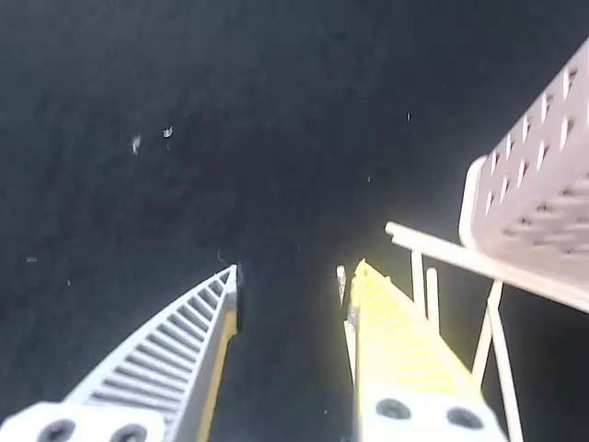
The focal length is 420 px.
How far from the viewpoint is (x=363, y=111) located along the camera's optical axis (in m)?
0.290

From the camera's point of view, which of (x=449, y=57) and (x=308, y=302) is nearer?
(x=308, y=302)

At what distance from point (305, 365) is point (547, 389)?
126 mm

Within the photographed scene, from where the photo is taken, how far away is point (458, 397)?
78 millimetres

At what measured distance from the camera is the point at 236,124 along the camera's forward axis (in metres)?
0.285

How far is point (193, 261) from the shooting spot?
0.244 meters

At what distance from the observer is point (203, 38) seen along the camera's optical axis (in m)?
0.320

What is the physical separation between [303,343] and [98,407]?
16.3 cm

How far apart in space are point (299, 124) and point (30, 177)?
0.580 ft

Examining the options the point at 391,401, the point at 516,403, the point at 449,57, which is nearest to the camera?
the point at 391,401

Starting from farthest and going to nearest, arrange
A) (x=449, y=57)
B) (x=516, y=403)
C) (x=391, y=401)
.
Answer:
1. (x=449, y=57)
2. (x=516, y=403)
3. (x=391, y=401)

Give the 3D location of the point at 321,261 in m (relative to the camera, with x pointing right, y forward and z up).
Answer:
(0.022, 0.245, -0.027)

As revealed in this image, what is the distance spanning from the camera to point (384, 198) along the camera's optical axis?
26.1 centimetres

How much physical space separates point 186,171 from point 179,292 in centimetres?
7.8

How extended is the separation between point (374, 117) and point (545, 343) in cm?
16.9

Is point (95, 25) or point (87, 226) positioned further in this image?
point (95, 25)

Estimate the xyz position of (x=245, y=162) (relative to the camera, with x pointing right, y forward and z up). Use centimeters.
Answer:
(-2.5, 27.2, 3.4)

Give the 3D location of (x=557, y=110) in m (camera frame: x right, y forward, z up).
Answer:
(0.114, 0.176, 0.044)

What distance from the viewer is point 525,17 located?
1.088 feet

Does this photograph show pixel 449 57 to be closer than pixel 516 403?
No

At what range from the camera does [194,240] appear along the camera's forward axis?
0.249 meters

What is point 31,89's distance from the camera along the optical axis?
29.7 cm

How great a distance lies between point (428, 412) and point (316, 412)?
0.152 m
